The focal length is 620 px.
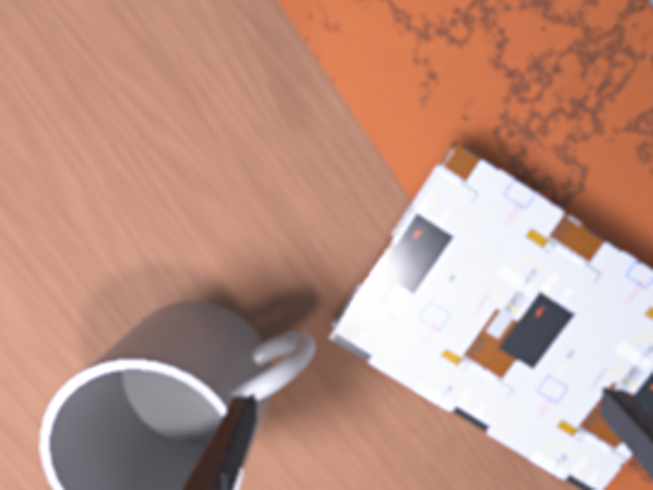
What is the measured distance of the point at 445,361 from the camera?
320 mm

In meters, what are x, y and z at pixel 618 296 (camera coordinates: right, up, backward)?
(0.150, -0.027, -0.306)

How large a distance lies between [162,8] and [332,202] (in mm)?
127

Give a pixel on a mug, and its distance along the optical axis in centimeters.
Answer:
[154, 416], 35.7 centimeters

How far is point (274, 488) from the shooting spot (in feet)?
1.198

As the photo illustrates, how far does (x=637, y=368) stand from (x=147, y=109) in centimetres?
28.8

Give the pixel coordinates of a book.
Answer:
(524, 320)

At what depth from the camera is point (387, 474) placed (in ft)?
1.174

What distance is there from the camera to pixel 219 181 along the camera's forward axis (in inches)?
13.02

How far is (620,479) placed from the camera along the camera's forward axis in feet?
1.142

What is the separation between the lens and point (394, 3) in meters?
0.307

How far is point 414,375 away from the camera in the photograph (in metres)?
0.323

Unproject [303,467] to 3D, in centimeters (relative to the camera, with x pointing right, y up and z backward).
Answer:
(-1.3, -13.2, -36.1)

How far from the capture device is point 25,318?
0.354 metres
